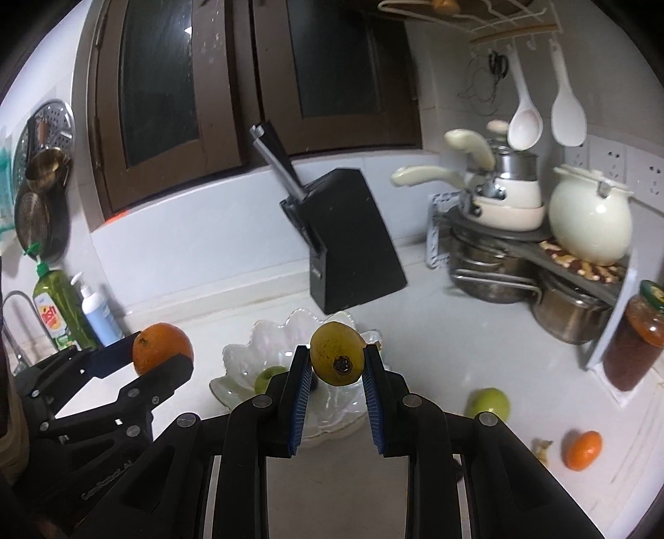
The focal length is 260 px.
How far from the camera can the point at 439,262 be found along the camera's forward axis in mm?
525

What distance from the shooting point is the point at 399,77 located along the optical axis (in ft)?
1.406

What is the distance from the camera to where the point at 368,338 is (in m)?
0.292

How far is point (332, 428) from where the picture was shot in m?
0.199

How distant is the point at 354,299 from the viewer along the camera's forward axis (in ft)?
1.457

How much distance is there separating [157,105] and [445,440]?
597mm

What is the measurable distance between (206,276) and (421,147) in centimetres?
56.4

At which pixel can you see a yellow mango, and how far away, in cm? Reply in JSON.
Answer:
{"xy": [337, 360], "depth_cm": 10.6}

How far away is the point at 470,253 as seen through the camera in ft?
1.308

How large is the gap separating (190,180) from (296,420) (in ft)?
1.580

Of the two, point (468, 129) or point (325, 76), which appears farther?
point (468, 129)

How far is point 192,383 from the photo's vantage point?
0.322 meters

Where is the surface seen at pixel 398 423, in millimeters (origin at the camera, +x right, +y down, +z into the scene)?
(20, 44, 71)

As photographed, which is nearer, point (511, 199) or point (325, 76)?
point (511, 199)

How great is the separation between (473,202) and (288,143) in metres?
0.365

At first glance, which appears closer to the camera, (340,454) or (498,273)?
(340,454)

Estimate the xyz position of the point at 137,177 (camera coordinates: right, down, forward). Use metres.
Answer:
(-0.403, -0.220, 0.368)

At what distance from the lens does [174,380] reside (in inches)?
4.67
